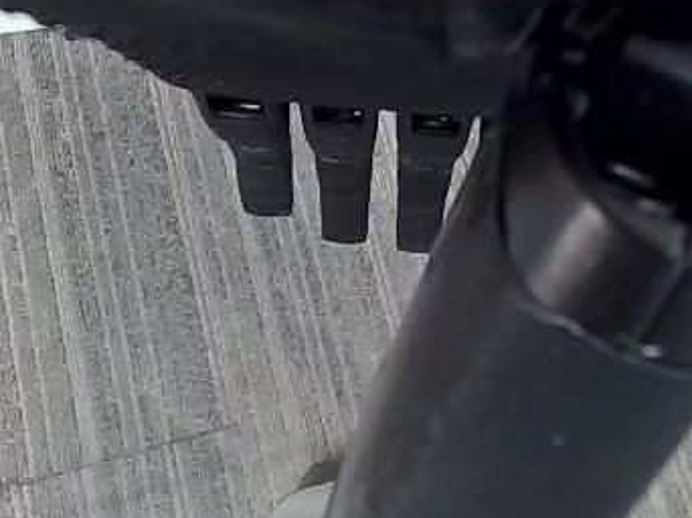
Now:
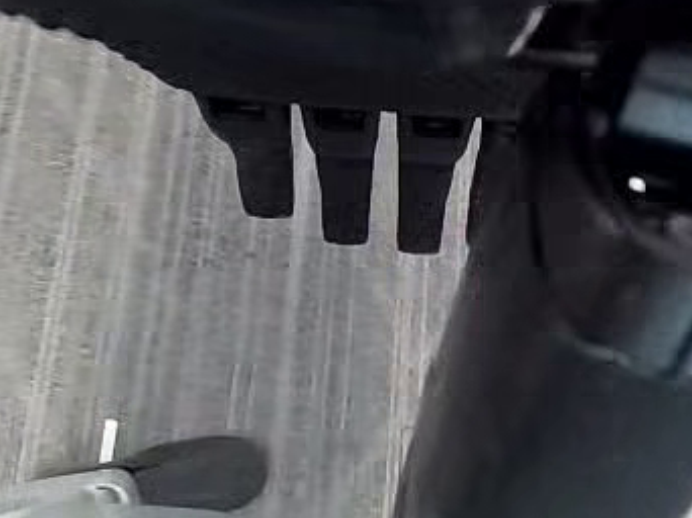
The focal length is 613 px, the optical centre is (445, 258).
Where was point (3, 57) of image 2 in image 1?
hidden
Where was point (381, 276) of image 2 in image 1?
hidden
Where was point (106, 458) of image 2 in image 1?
hidden
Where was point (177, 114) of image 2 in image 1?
hidden
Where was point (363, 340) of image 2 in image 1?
hidden
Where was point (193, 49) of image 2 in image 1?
on the gripper
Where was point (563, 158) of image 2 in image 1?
on the gripper
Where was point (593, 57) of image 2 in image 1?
on the gripper
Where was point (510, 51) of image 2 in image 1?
on the gripper
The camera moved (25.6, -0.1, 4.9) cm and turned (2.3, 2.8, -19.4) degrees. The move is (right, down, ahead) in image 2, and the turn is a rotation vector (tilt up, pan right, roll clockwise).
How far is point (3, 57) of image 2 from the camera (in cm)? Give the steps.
Same point in image 1: hidden, so can't triangulate
Estimated depth: about 60.4 cm
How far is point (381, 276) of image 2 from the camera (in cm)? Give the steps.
Same point in image 1: hidden, so can't triangulate
Estimated depth: about 66.8 cm
